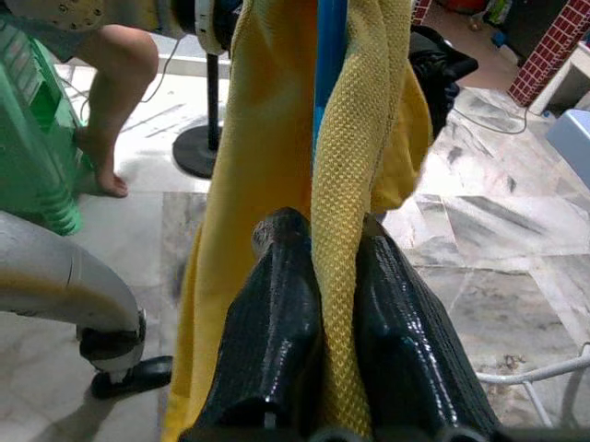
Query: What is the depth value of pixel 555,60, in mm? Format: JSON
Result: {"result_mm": 1700}
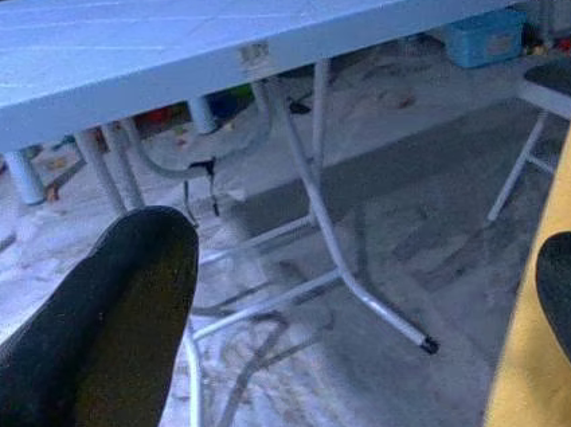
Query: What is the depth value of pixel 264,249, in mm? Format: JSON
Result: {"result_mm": 1352}
